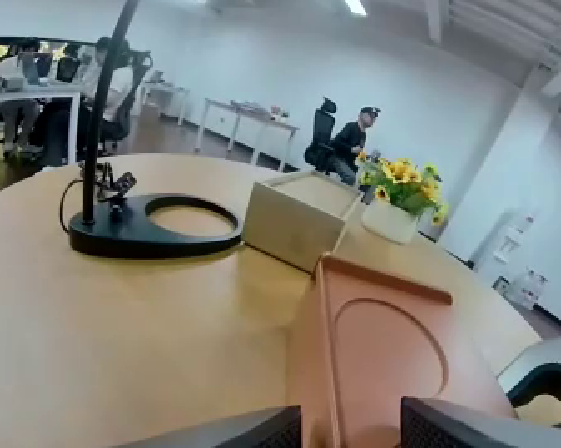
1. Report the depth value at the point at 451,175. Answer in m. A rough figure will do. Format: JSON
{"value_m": 2.8}
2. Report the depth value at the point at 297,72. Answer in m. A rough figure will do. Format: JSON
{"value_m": 3.7}
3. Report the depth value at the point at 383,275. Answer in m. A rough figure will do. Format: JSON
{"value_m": 0.2}
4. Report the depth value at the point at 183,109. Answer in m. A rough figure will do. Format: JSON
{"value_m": 4.6}
